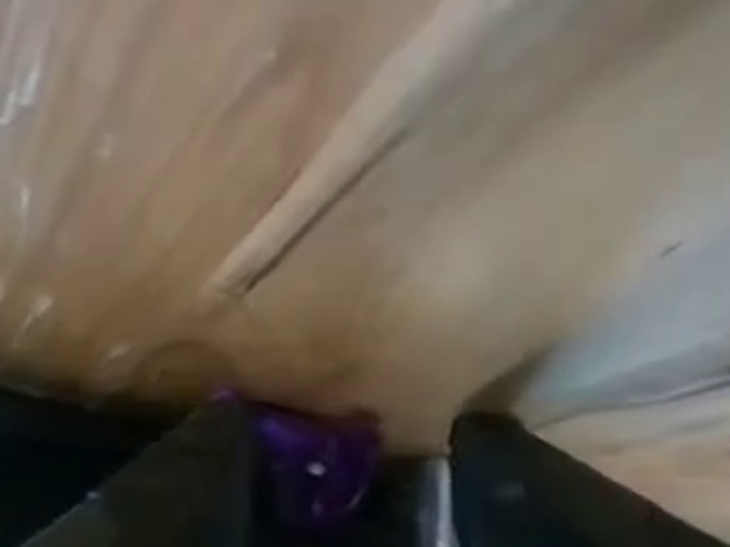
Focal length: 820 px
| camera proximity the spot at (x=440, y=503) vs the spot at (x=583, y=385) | the spot at (x=583, y=385) |
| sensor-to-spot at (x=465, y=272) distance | 61 mm |
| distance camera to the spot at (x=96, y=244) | 63 mm |
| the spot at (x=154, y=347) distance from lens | 84 mm |
